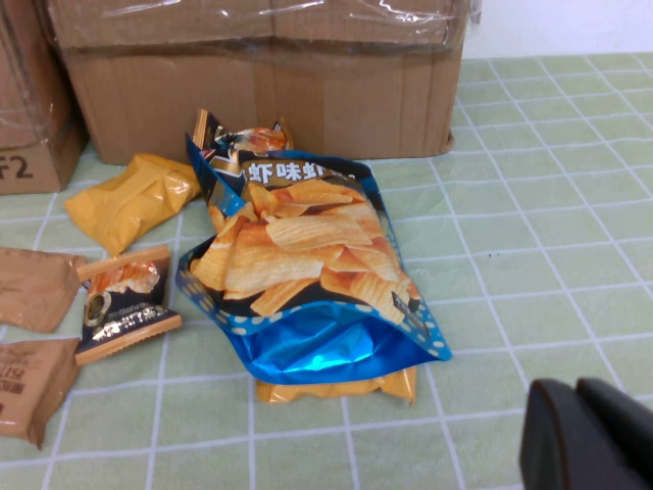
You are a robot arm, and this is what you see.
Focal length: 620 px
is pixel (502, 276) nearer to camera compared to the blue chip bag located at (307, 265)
No.
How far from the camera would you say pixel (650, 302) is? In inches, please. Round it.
15 inches.
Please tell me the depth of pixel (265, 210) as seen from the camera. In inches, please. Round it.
14 inches.
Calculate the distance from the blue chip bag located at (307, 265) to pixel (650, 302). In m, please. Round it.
0.22 metres.
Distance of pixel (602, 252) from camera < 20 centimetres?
No.
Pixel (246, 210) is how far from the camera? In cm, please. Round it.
35 centimetres.
